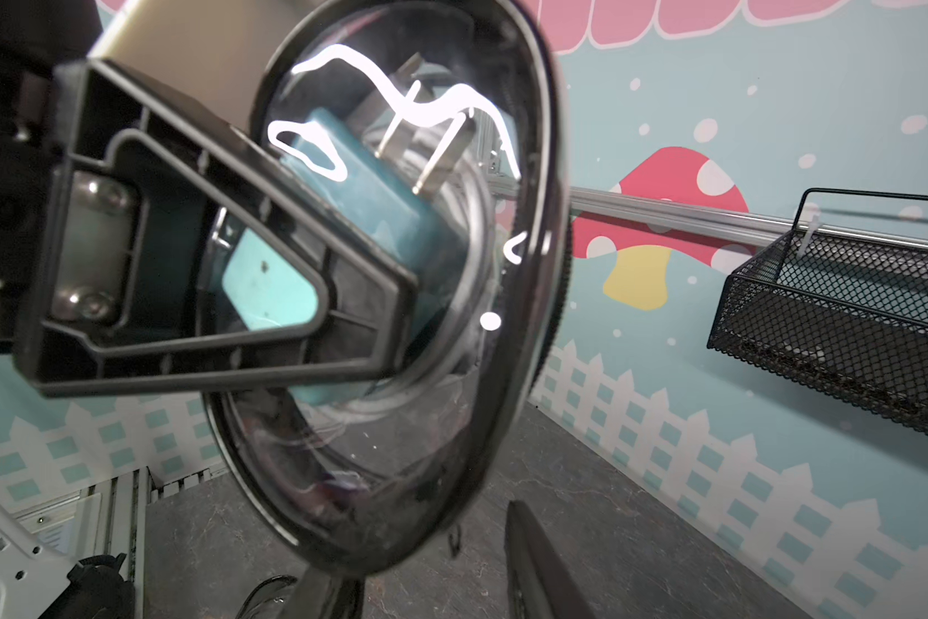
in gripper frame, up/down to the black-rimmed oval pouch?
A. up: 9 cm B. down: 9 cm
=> A.
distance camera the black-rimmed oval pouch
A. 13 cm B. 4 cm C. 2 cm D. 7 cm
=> D.
